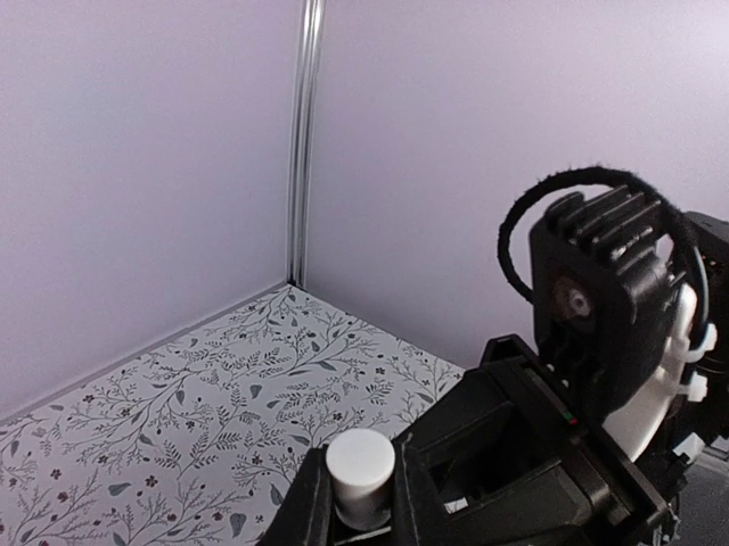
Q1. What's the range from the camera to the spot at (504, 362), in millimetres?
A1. Approximately 139 mm.

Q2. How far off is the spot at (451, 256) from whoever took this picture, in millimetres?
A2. 673 mm or so.

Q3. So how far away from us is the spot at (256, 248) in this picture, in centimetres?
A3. The camera is 79.1 cm from the spot at (256, 248).

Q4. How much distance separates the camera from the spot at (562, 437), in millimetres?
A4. Depth: 108 mm.

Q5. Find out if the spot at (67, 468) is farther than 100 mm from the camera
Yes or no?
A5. yes

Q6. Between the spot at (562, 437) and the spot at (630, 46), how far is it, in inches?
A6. Straight line: 22.0 in.

